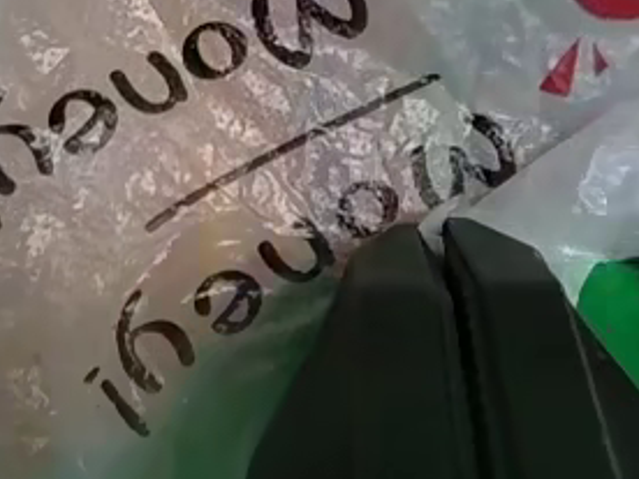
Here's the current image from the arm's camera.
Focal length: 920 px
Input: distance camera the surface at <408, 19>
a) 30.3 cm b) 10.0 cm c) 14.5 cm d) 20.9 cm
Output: b
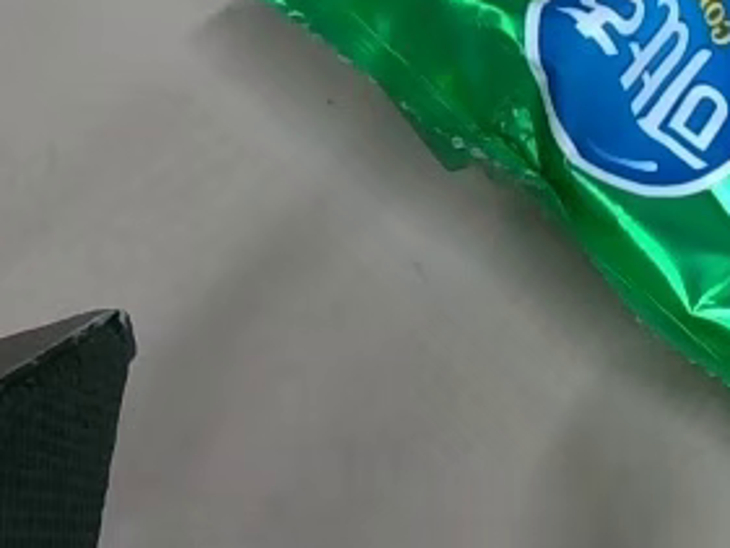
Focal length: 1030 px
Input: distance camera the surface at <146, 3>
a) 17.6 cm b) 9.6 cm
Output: a
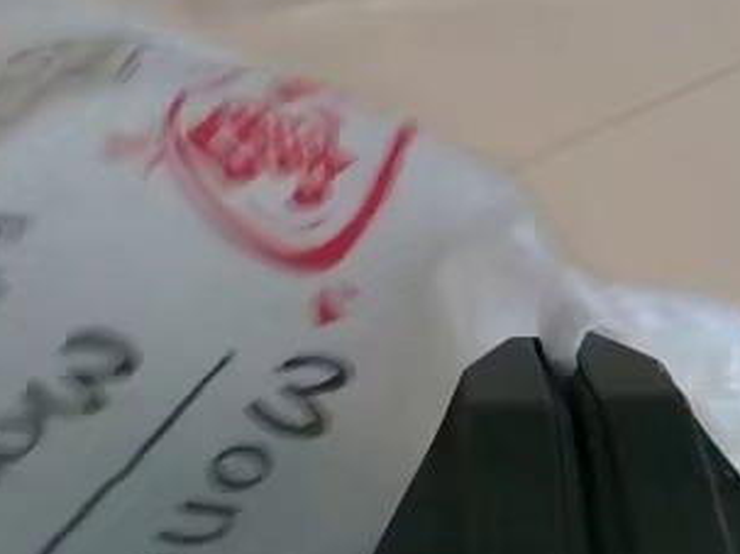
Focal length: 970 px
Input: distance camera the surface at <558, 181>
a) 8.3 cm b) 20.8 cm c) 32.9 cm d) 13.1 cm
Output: c
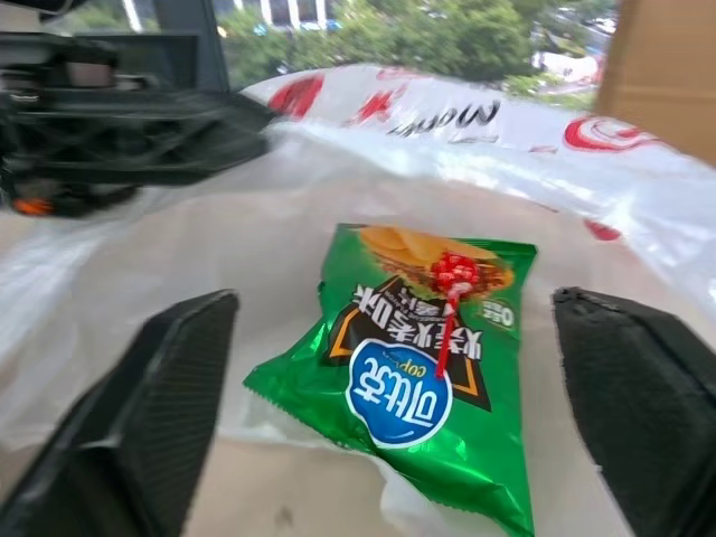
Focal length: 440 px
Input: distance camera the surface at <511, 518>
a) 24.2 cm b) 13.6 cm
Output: b
